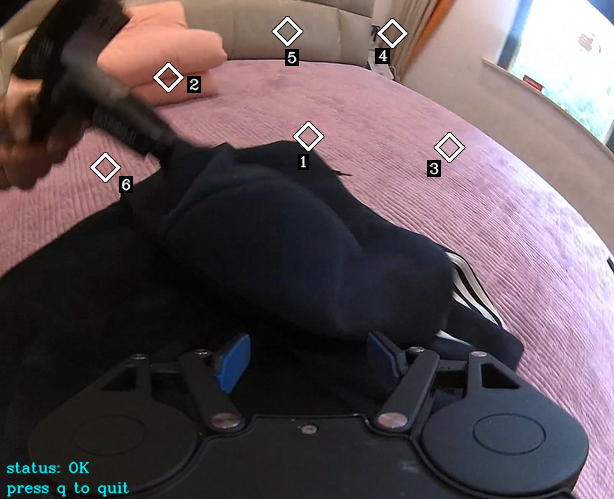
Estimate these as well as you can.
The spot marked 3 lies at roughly 27 in from the camera.
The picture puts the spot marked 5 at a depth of 37 in.
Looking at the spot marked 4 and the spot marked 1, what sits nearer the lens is the spot marked 1.
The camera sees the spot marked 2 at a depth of 19 in.
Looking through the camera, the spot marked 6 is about 14 in away.
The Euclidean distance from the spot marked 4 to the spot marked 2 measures 71 in.
